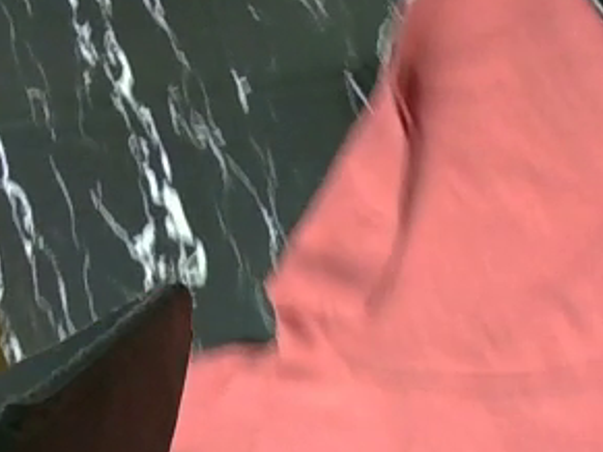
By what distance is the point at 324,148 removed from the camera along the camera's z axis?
357 millimetres

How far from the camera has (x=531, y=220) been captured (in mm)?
298

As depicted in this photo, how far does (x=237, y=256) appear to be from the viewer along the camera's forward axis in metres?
0.407

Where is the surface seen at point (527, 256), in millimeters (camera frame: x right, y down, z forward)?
(86, 12, 303)

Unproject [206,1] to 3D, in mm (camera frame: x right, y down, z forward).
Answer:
(-43, -105, 383)

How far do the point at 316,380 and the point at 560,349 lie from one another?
130mm

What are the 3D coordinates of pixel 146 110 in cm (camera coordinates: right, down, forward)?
(-7.8, -5.9, 42.7)

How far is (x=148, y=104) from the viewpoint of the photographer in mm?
424

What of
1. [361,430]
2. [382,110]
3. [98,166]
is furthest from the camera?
[98,166]

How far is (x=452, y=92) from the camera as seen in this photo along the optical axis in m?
0.306

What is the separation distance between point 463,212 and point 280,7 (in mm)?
122

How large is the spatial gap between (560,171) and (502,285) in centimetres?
5.3

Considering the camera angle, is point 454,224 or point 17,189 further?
point 17,189

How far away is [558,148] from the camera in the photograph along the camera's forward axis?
284mm

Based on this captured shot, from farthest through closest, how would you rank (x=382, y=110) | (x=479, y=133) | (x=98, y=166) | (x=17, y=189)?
(x=17, y=189) → (x=98, y=166) → (x=382, y=110) → (x=479, y=133)

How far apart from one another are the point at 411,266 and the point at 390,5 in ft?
0.353

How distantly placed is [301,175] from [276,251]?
42 millimetres

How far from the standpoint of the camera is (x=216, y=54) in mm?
386

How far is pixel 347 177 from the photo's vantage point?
0.351 metres

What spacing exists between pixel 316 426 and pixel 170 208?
13.3 centimetres

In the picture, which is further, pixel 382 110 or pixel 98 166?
pixel 98 166

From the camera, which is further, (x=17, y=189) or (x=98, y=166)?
(x=17, y=189)

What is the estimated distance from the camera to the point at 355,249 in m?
0.358
